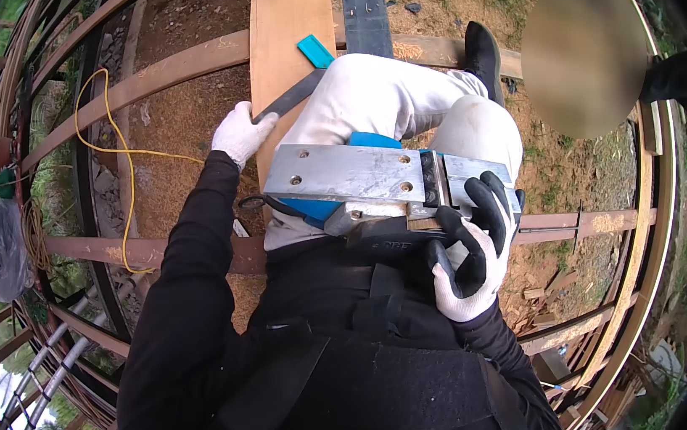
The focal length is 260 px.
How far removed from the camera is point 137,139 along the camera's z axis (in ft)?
4.978

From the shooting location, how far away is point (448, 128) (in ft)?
1.152

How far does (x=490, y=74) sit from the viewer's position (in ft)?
1.649

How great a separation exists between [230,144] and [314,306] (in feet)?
1.021

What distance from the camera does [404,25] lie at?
50.10 inches

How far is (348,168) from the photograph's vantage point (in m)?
0.270

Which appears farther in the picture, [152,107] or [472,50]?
[152,107]

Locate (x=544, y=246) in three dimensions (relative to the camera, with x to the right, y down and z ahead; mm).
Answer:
(1514, 235, 1499)

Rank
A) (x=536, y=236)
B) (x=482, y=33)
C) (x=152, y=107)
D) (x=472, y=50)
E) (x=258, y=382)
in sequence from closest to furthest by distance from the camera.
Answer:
(x=258, y=382)
(x=482, y=33)
(x=472, y=50)
(x=536, y=236)
(x=152, y=107)

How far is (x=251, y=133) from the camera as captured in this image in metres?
0.429

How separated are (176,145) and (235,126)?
1.486 m

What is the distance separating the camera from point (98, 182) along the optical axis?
5.102 feet

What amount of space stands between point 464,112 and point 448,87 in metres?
0.146

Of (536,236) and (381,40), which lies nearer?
(381,40)

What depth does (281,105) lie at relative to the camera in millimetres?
485

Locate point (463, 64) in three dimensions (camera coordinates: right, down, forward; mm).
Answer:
(327, -403, 553)

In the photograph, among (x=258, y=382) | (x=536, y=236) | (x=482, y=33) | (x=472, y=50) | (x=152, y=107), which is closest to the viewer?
(x=258, y=382)

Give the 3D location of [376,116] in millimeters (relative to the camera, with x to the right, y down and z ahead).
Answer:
(46, -135, 337)

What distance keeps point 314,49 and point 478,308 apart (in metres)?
0.528

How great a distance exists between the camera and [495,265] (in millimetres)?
212

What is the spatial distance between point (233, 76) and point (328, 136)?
4.912ft

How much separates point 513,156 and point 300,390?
39.4 cm
